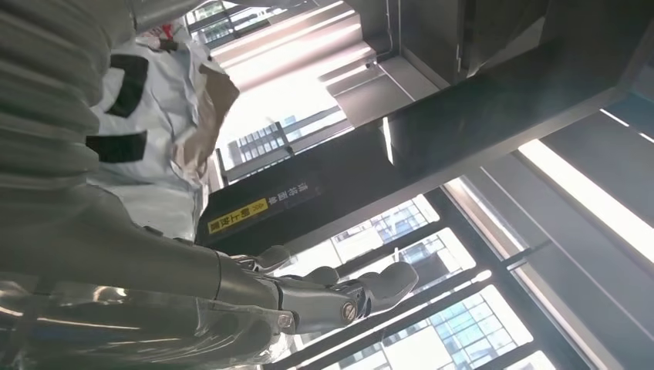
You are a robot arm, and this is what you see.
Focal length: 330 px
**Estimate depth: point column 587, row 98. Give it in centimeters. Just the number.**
44.7

